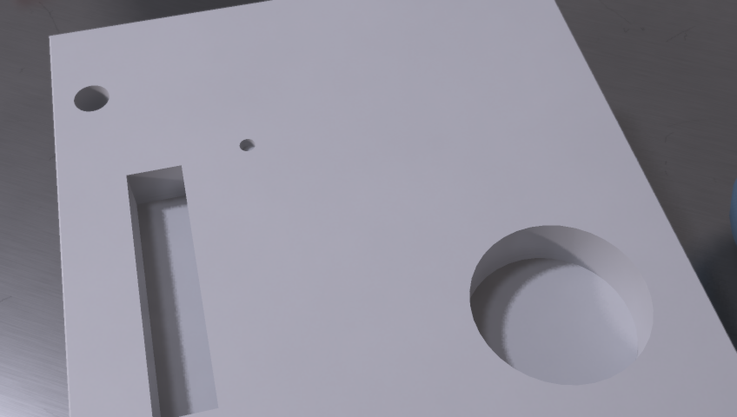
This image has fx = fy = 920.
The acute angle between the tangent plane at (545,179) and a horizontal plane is 0°.
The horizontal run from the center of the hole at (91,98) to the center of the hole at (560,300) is 6 inches.
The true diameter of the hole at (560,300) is 2 inches.
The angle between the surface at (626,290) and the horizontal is 90°.
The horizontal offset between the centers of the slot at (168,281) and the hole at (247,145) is 2 inches.
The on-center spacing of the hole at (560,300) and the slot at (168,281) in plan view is 4 inches.
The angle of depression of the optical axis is 55°.
